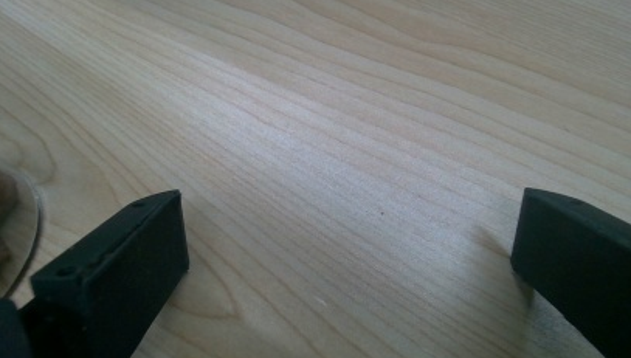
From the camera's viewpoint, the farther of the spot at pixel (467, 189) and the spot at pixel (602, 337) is the spot at pixel (467, 189).
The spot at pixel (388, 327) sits three inches from the camera.
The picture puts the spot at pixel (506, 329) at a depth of three inches.
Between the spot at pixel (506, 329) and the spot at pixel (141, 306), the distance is three inches.
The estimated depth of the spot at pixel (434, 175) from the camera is four inches.
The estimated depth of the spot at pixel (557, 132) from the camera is five inches.
